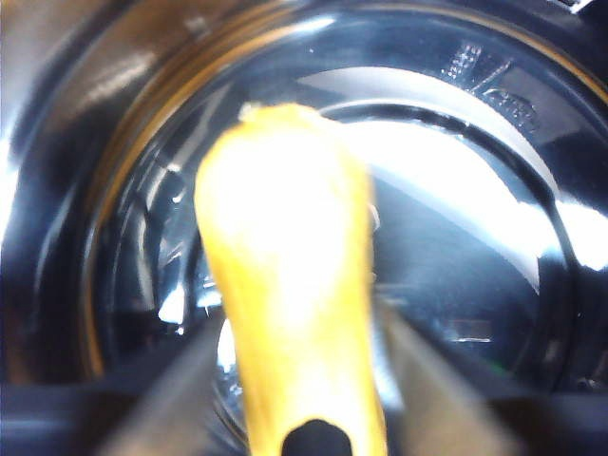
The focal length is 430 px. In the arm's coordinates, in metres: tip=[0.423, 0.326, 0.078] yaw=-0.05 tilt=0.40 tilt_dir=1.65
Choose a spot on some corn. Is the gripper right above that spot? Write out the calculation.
Corn: pixel (286, 267)
Spot straight below the gripper: (311, 309)
Error right in the image ≈ -0.005 m
Error up in the image ≈ 0.015 m
Image right, in the arm's axes = (cos(yaw), sin(yaw)) = (cos(-0.05), sin(-0.05)) = (0.999, -0.050)
Image up, in the arm's axes = (-sin(yaw), cos(yaw)) = (0.050, 0.999)
Move = error right × image right + error up × image up = -0.005 × (0.999, -0.050) + 0.015 × (0.050, 0.999) = (-0.004, 0.015) m
Goal = tip + move = (0.423, 0.326) + (-0.004, 0.015) = (0.419, 0.341) m
Distance to move = √((-0.004)² + 0.015²) = 0.016 m
Lined up (within 0.02 m)? 0.016 < 0.02, so yes
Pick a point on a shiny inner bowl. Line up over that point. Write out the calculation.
Shiny inner bowl: pixel (475, 238)
Spot straight below the gripper: (311, 309)
Error right in the image ≈ 0.058 m
Error up in the image ≈ 0.023 m
Image right, in the arm's axes = (cos(yaw), sin(yaw)) = (cos(-0.05), sin(-0.05)) = (0.999, -0.050)
Image up, in the arm's axes = (-sin(yaw), cos(yaw)) = (0.050, 0.999)
Move = error right × image right + error up × image up = 0.058 × (0.999, -0.050) + 0.023 × (0.050, 0.999) = (0.059, 0.020) m
Goal = tip + move = (0.423, 0.326) + (0.059, 0.020) = (0.482, 0.346) m
Distance to move = √(0.059² + 0.020²) = 0.062 m
Lined up before the move (within 0.02 m)? 0.062 ≥ 0.02, so no
